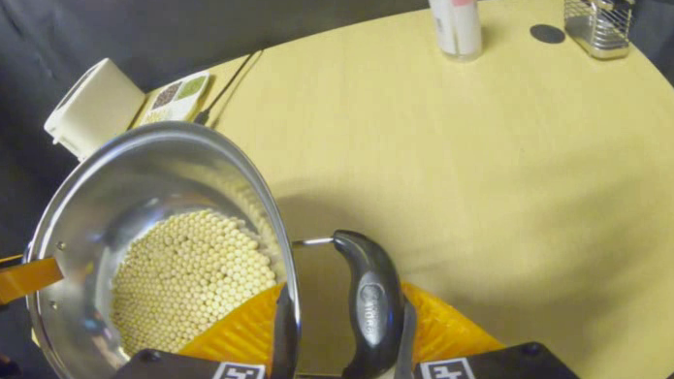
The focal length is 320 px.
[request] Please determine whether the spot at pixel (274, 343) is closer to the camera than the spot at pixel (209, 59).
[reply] Yes.
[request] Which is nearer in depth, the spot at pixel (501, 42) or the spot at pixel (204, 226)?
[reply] The spot at pixel (204, 226).
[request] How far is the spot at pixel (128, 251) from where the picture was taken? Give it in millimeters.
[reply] Around 232 mm.
